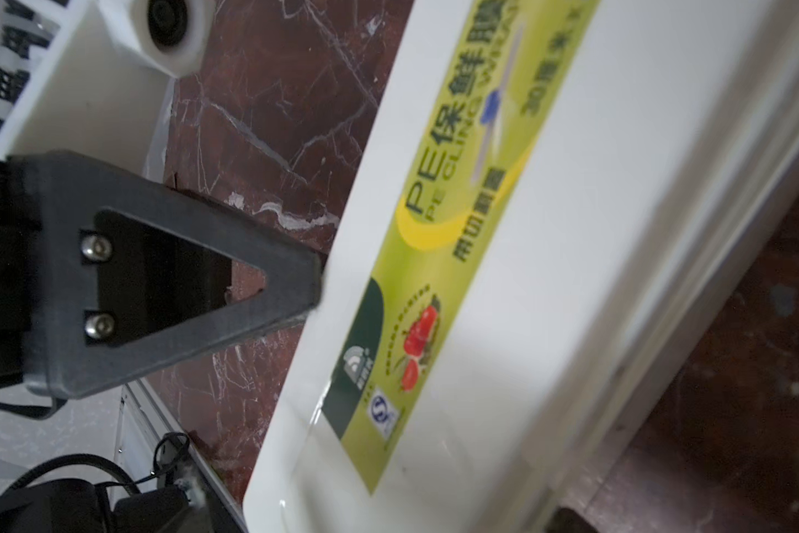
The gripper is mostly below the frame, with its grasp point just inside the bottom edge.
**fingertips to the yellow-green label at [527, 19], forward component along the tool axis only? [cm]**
1.9 centimeters

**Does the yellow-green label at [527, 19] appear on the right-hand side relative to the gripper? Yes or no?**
yes

